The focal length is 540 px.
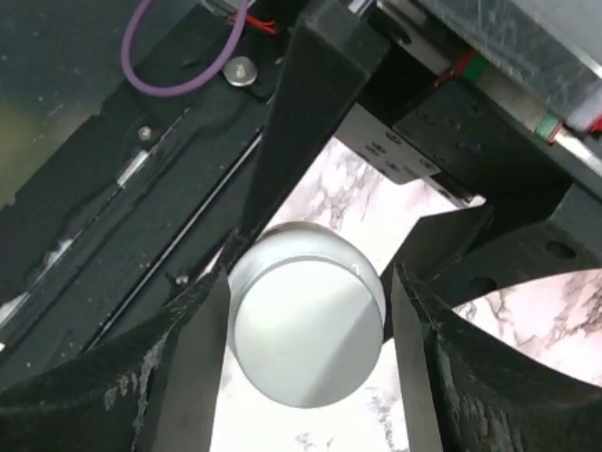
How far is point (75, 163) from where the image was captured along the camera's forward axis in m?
0.458

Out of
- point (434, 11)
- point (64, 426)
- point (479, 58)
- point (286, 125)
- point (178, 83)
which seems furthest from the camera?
point (178, 83)

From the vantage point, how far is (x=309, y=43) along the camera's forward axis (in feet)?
0.413

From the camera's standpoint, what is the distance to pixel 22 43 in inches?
19.18

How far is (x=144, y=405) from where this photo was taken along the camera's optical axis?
0.085 m

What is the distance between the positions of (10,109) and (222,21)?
0.201 meters

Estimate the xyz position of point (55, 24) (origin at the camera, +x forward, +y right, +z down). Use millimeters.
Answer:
(495, -221, -182)

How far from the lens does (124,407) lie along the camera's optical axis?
3.02 inches

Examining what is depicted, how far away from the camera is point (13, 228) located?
43.9cm

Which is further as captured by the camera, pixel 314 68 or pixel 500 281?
pixel 500 281

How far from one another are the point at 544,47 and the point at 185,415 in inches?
3.56

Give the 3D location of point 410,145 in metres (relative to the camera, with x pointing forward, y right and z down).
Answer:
(0.179, 0.037, -0.027)

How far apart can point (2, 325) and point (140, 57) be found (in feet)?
0.824

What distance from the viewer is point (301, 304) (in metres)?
0.140

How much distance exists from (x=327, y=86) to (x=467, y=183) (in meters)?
0.062

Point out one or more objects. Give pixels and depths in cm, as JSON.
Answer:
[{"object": "white cap", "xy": [307, 331], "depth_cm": 14.0}]

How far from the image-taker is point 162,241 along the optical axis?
45.0 cm

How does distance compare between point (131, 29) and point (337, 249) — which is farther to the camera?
point (131, 29)
